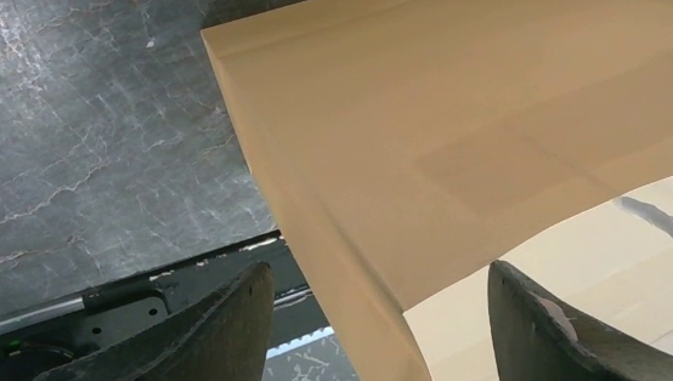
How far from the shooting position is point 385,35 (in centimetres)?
27.3

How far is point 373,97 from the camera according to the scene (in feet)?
0.709

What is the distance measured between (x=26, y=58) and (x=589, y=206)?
310 millimetres

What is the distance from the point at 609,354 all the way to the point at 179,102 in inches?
12.77

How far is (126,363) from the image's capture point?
80 mm

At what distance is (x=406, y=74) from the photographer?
22.8 centimetres

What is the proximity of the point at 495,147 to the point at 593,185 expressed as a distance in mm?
35

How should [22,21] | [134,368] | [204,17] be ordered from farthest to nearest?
1. [204,17]
2. [22,21]
3. [134,368]

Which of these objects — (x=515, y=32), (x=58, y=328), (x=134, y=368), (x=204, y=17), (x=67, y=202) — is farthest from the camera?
(x=58, y=328)

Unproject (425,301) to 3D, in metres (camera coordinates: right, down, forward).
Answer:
(0.022, 0.027, 0.124)

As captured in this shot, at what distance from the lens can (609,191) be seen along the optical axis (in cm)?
14.0

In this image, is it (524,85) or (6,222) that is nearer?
(524,85)

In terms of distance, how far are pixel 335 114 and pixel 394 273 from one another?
0.308 ft

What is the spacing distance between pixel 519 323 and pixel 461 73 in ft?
0.445

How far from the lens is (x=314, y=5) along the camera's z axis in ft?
1.124

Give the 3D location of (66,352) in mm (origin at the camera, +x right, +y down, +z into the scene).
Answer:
(-193, 117, 391)

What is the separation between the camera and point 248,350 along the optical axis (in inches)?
4.83

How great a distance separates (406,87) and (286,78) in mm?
65

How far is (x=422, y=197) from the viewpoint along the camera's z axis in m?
0.155

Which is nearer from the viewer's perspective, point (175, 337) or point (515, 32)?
point (175, 337)

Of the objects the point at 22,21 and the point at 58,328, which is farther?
the point at 58,328

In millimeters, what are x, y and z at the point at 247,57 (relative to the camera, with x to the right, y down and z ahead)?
(-47, -71, 287)

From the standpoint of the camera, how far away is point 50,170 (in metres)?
0.345
